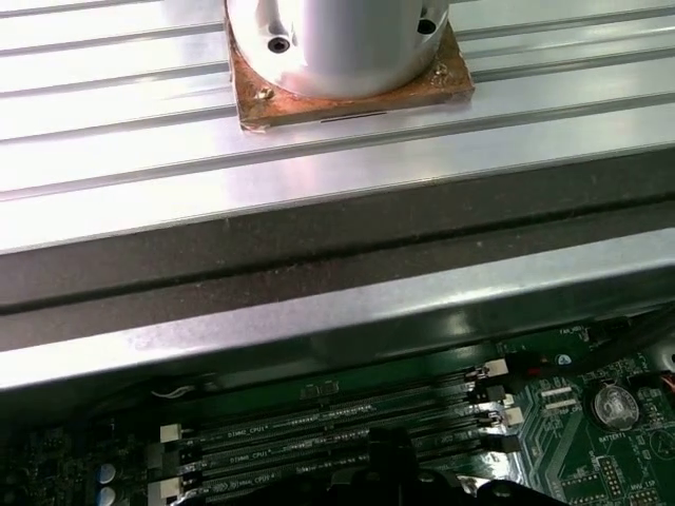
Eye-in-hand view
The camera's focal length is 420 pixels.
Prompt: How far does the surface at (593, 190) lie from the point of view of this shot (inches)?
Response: Roughly 2.5 inches.

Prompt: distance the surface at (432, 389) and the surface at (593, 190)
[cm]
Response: About 15.0 centimeters.

